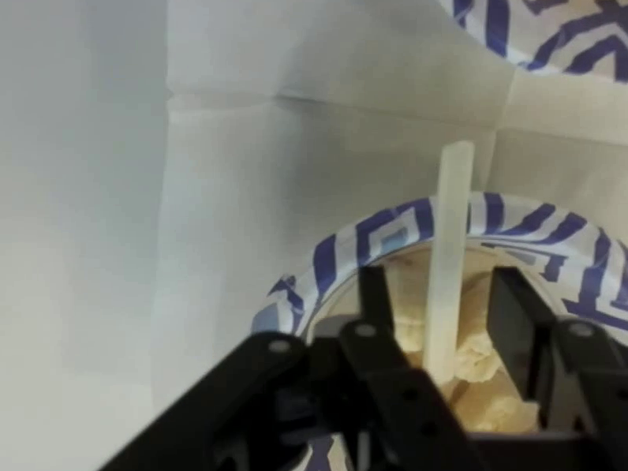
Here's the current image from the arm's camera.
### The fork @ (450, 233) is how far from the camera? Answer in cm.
18.1

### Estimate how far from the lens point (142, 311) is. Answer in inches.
8.8

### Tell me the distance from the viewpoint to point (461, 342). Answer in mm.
211

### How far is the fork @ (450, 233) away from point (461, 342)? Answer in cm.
5.1

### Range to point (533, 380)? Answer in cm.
13.5

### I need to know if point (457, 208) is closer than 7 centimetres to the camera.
Nope

